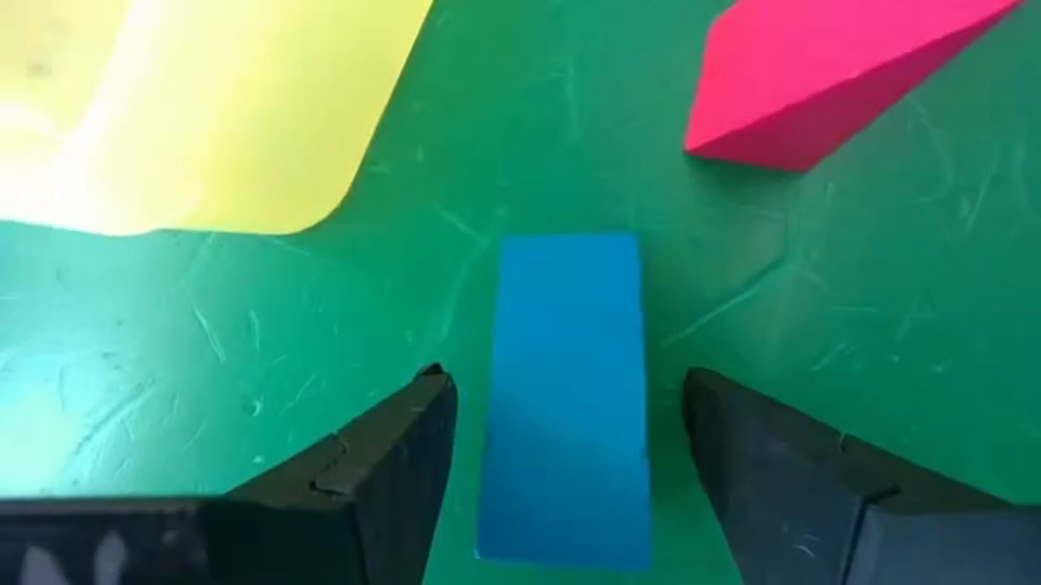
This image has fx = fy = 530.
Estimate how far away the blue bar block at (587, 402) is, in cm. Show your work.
Real size ~ 2.8 cm
Edge pixels: (488, 402), (644, 402)
Apparent size = 644 - 488 = 156 px
Distance = focal length * real size / apparent size = 530 * 2.8 / 156 = 9.5 cm
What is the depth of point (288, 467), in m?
0.065
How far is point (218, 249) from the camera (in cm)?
12.9
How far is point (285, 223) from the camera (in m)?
0.117
